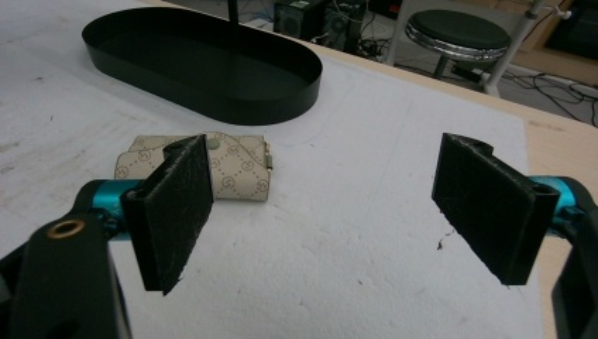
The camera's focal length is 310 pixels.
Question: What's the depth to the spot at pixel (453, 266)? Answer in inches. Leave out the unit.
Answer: 8

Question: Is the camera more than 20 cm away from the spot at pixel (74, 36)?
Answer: yes

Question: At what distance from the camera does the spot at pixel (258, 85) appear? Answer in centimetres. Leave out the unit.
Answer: 35

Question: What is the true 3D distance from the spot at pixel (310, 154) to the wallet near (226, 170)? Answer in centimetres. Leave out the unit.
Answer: 9

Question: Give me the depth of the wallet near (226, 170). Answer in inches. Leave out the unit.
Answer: 9

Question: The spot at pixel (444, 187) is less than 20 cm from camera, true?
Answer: yes

